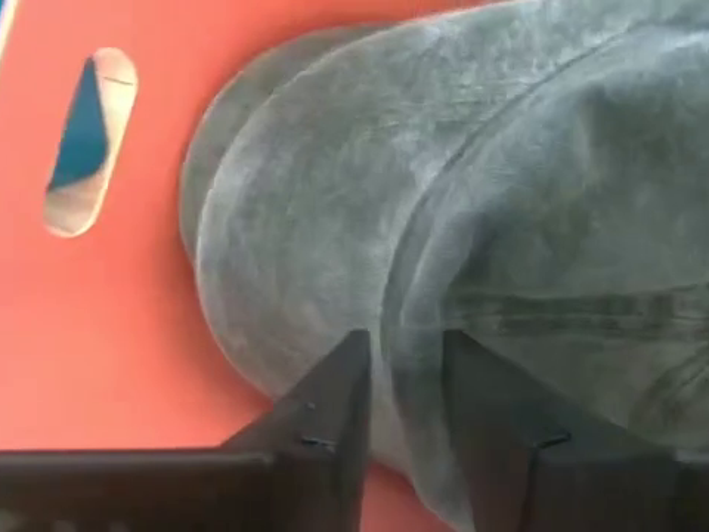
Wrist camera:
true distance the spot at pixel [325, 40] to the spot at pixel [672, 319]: 6 inches
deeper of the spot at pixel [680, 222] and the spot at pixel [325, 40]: the spot at pixel [325, 40]
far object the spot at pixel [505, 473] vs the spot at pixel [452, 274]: the spot at pixel [452, 274]
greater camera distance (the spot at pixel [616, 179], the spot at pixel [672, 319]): the spot at pixel [672, 319]
